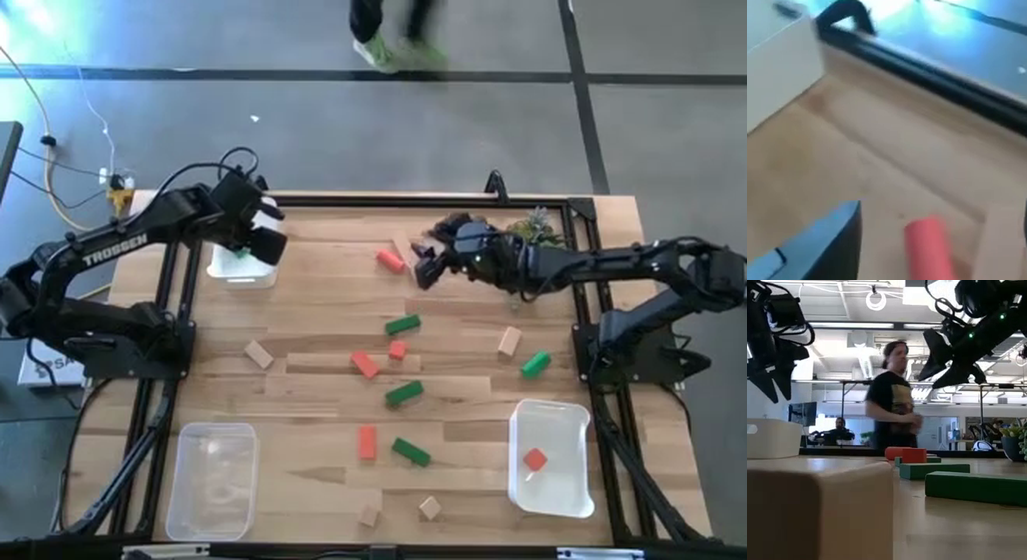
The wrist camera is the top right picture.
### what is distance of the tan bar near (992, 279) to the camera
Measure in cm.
26.6 cm

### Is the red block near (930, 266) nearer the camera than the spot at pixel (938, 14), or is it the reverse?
The red block near (930, 266)

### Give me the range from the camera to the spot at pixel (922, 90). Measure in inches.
16.6 in

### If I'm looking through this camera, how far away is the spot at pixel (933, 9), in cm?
225.4 cm

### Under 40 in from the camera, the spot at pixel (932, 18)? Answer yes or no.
No

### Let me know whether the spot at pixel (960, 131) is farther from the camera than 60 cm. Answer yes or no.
No

